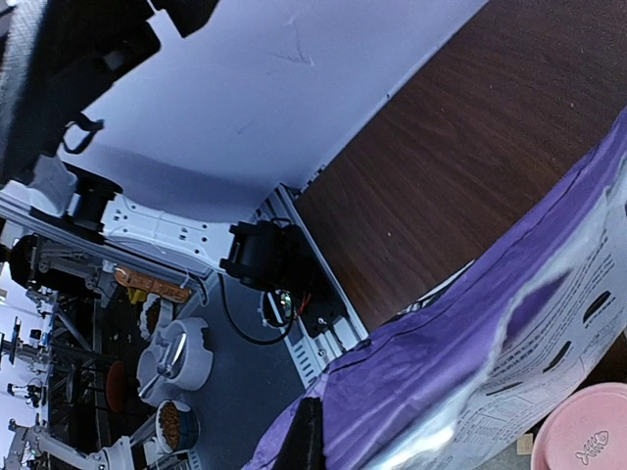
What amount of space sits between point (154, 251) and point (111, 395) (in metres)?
1.686

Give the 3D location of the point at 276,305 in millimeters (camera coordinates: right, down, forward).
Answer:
(-70, 123, 548)

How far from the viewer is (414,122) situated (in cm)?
49.6

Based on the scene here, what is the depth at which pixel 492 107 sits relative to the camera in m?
0.410

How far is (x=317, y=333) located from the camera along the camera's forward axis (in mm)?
468

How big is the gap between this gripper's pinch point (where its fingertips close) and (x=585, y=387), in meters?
0.307

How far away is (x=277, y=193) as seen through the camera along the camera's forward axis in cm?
66.0

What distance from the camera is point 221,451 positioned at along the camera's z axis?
501 millimetres

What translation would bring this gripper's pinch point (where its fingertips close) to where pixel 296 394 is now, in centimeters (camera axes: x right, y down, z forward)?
(-3.4, 18.5, 36.2)

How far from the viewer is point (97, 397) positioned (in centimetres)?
223.3

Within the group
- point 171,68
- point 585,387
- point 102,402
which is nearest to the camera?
point 585,387

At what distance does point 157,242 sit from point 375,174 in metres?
0.336

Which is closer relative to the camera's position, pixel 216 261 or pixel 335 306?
pixel 216 261

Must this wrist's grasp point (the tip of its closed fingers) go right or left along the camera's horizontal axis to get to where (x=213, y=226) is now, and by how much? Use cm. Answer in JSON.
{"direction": "left", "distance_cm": 13.8}

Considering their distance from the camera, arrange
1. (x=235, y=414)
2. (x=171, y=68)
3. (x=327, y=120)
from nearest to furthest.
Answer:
(x=171, y=68), (x=235, y=414), (x=327, y=120)

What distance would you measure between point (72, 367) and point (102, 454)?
1892 millimetres

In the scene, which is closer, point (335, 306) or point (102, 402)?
point (335, 306)

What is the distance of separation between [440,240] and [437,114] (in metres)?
0.209

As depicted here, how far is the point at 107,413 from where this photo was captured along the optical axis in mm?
2316

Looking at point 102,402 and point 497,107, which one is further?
point 102,402

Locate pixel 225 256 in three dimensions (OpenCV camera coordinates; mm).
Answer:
(-117, 30, 410)

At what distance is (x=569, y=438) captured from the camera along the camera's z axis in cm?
20.4

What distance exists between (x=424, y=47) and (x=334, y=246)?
415 mm

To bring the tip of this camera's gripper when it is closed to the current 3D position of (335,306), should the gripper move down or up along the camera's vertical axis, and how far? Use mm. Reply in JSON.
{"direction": "down", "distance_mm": 51}

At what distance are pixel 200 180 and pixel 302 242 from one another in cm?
22.8

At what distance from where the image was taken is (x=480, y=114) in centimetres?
42.1

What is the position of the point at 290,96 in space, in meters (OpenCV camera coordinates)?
(-0.049, -0.240, 0.554)
